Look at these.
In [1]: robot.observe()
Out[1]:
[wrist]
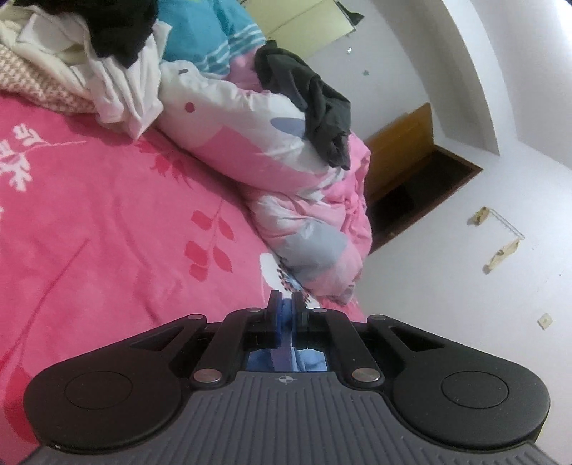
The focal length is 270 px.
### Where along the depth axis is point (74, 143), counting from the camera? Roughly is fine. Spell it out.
Twenty-four centimetres

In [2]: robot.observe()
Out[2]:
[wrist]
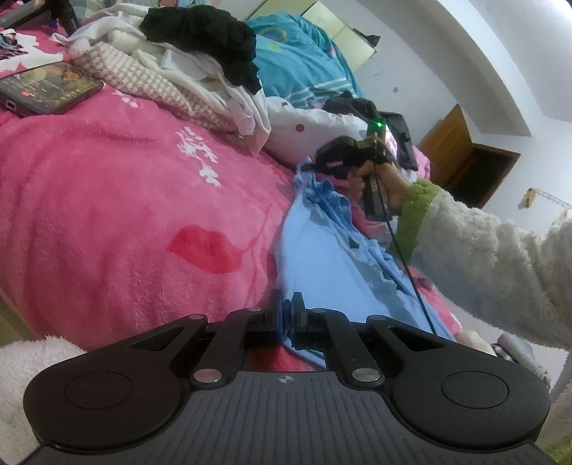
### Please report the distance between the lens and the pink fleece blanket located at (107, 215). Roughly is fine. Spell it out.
Twelve centimetres

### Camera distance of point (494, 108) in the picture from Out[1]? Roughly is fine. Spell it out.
One hundred sixty-six centimetres

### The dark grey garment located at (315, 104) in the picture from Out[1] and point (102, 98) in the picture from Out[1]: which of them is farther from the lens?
The dark grey garment located at (315, 104) in the picture from Out[1]

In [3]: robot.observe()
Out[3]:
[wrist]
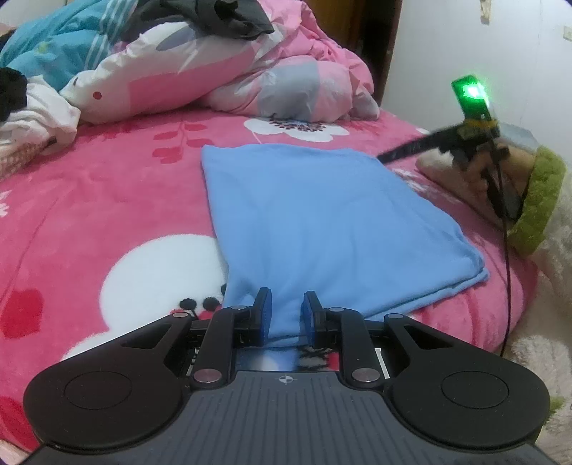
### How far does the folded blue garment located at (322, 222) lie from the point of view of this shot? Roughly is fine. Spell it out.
Twenty-three centimetres

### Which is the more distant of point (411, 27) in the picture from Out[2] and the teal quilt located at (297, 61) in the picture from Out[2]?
Point (411, 27) in the picture from Out[2]

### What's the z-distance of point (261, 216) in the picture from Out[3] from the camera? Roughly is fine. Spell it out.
Twenty-three centimetres

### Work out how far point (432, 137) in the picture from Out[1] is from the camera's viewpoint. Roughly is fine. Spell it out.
Two hundred forty centimetres

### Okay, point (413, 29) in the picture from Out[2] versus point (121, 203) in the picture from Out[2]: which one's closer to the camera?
Point (121, 203) in the picture from Out[2]

